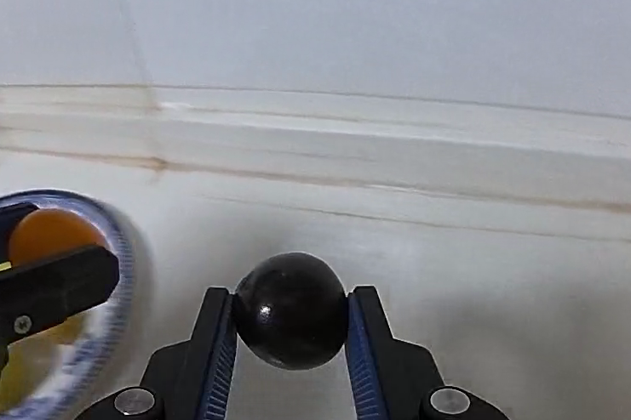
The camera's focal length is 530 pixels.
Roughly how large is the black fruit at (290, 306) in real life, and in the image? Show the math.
Physical span: about 2.7 cm
Opposite edges: (290, 252), (290, 370)
Span in pixels = 370 - 252 = 118 px
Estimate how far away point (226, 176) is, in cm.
38.2
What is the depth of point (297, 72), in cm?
33.3
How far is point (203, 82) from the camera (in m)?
0.361
